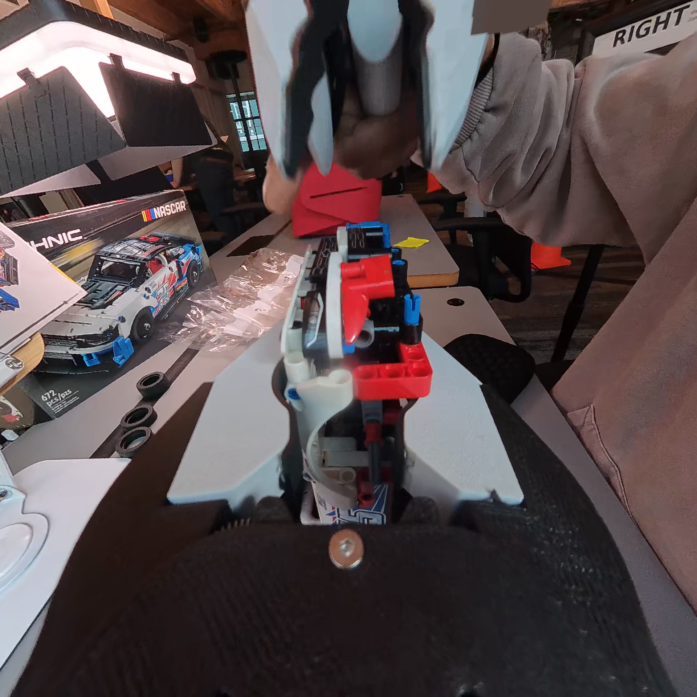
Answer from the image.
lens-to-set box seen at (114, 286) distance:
0.49 metres
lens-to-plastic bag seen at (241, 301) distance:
0.62 metres
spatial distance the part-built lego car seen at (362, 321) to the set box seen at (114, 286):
0.58 metres
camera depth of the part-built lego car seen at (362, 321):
0.09 metres
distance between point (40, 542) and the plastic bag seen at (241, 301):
0.44 metres
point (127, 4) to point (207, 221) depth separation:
2.45 metres
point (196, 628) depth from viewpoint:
0.04 metres
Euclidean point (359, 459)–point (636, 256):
3.33 metres
